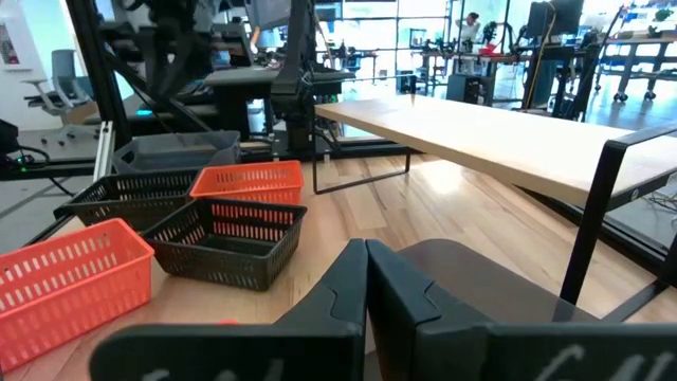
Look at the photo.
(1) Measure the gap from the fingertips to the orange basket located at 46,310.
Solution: My estimate: 30.5 centimetres.
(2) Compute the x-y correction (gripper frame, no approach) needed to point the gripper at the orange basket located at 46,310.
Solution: You'd move 24.5 centimetres left and 13.0 centimetres down.
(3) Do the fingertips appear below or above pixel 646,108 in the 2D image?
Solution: In the 2D image, the fingertips are below pixel 646,108.
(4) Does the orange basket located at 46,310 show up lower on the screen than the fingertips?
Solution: Yes.
